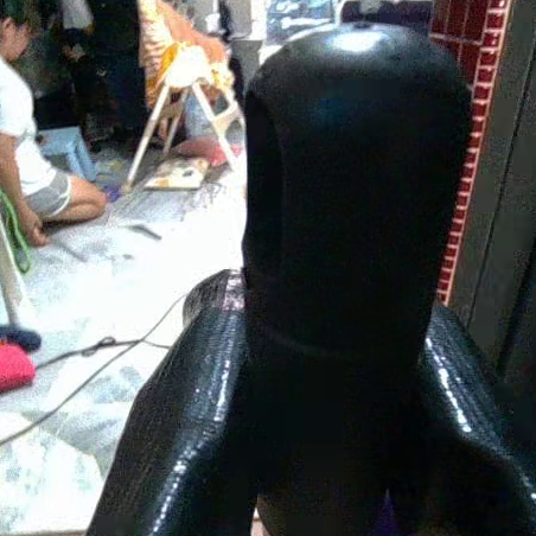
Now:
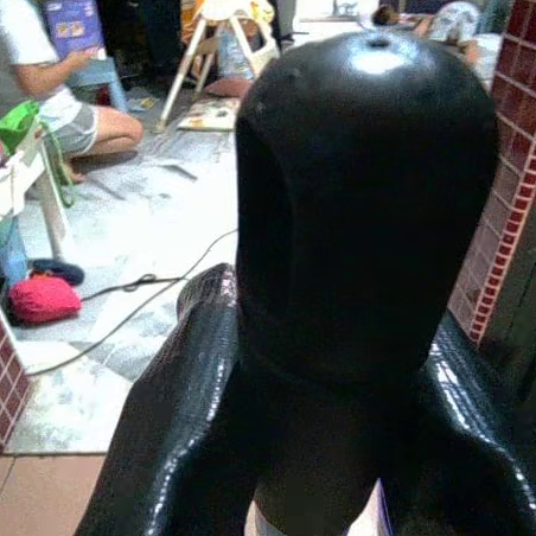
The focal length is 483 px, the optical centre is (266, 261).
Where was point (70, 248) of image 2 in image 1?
[27, 313]
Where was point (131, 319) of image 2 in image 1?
[87, 385]
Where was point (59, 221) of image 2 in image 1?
[16, 287]
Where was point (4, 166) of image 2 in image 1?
out of view
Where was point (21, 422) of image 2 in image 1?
out of view
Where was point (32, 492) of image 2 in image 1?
out of view
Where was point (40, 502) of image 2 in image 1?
out of view
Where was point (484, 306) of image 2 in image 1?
hidden
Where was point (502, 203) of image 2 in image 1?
hidden
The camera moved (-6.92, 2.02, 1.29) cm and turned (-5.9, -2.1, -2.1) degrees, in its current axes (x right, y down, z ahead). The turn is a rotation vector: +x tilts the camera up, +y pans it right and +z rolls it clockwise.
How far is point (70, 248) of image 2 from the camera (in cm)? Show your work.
In image 1: (27, 313)
Lens distortion: small
With the camera's turn undone = (27, 313) rotated by (5.9, 2.1, 2.1) degrees = (49, 254)
Shift in x = 49 - 70 = -21 px
Pixels from centre = 49 - 266 = -217 px
Depth = (focal length * move right - pixels from centre * move ahead) / shift = (483 * (-6.92) - (-217) * 1.29) / (-21) = (-3342.36 - (-279.93)) / (-21) = -3062.43 / (-21) = 145.8 cm
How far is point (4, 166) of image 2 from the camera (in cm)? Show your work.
In image 1: out of view, so can't triangulate
Depth ≈ 108.1 cm
